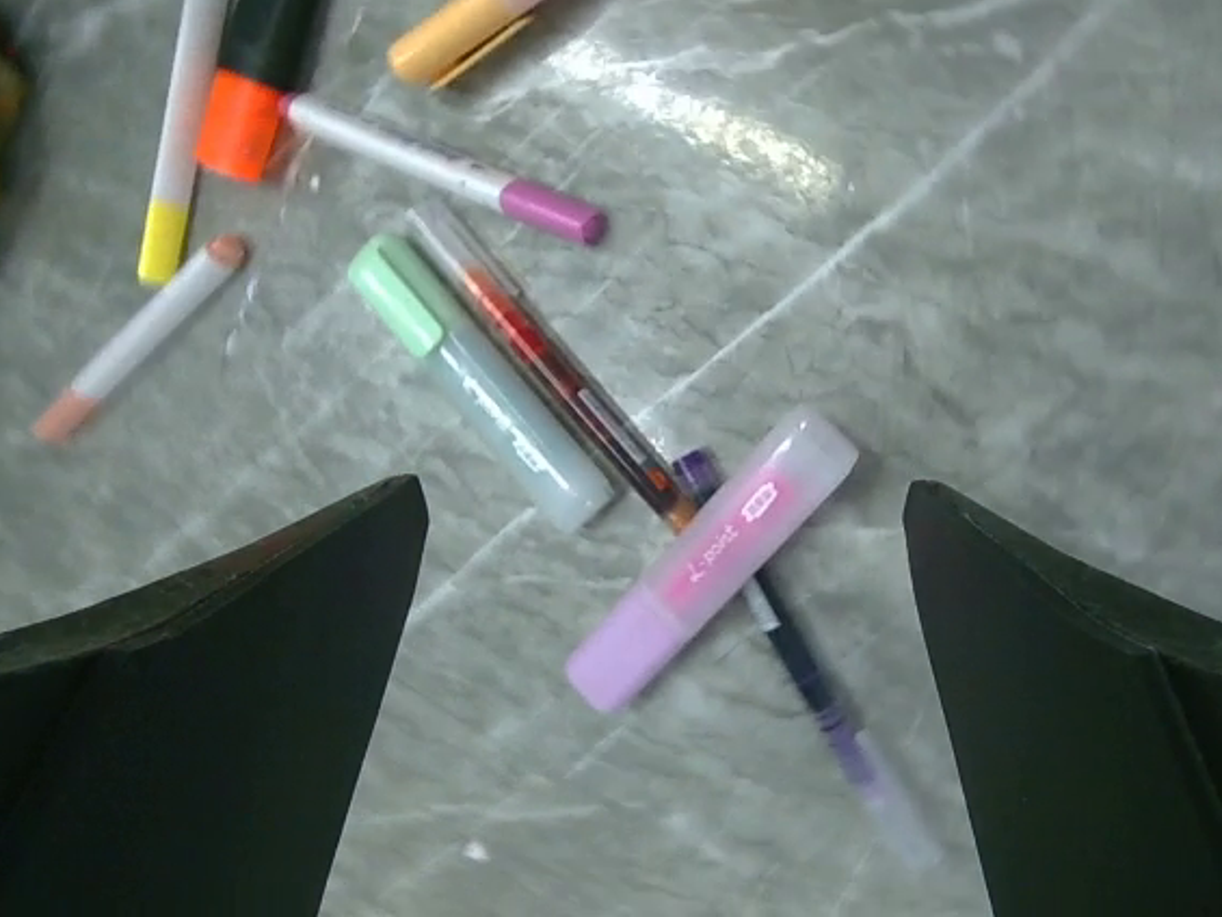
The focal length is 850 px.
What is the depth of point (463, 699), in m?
0.299
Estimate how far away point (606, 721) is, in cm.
28.4
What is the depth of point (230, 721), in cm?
9.0
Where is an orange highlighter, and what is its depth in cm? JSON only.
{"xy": [262, 63], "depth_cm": 28.5}
